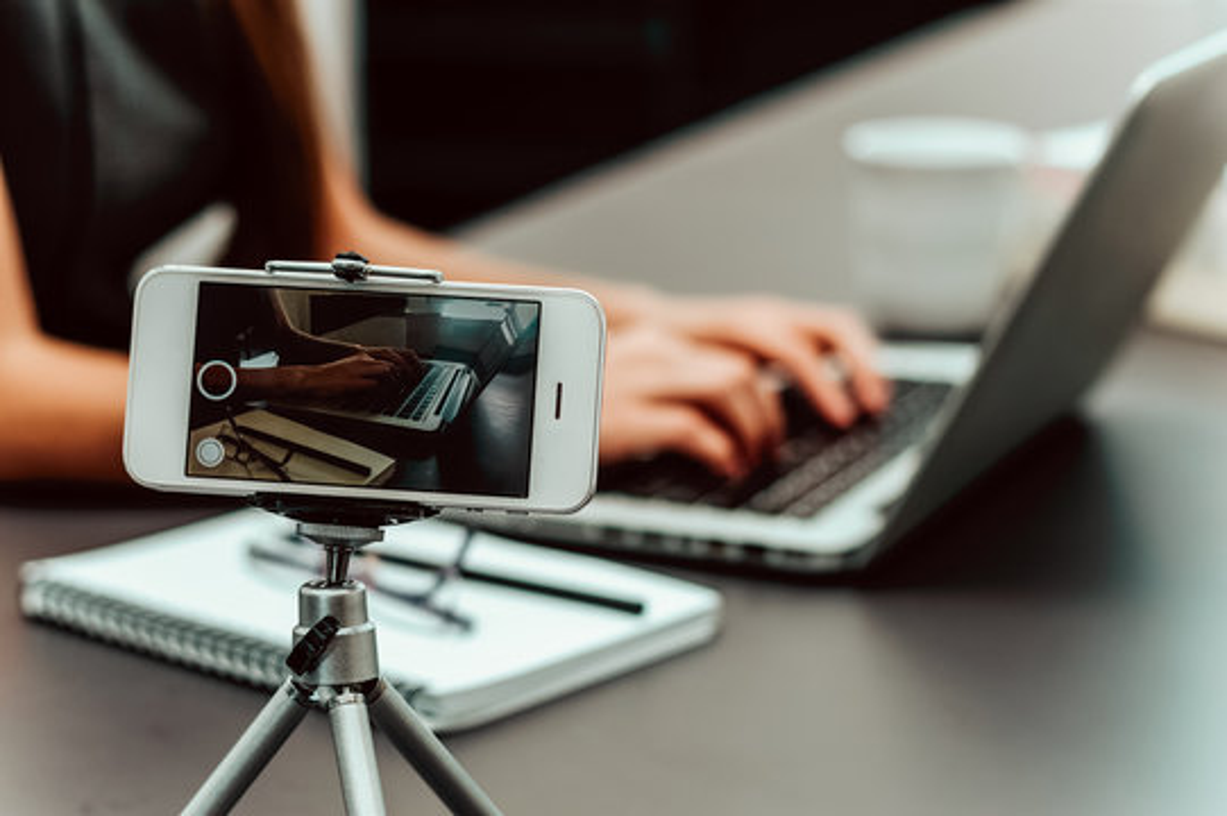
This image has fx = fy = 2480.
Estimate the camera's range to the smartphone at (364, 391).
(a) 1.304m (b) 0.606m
b
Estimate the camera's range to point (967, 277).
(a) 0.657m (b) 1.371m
b
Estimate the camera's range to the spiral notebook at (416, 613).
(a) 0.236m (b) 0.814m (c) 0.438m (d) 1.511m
b
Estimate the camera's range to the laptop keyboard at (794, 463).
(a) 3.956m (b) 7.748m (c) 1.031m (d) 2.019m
c
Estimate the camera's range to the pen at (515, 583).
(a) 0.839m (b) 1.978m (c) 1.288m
a
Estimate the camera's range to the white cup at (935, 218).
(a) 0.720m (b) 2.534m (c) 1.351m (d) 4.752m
c
